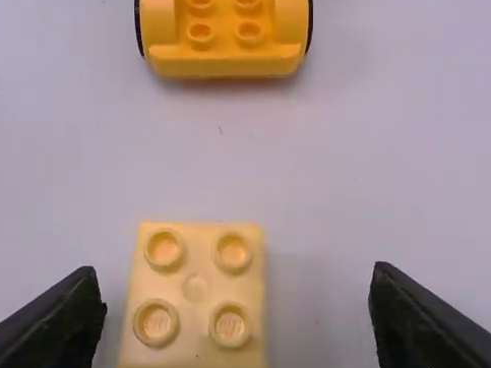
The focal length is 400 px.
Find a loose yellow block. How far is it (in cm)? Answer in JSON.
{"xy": [196, 288], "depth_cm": 8.8}
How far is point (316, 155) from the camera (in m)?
0.134
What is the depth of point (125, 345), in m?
0.082
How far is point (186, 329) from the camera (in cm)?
8.4
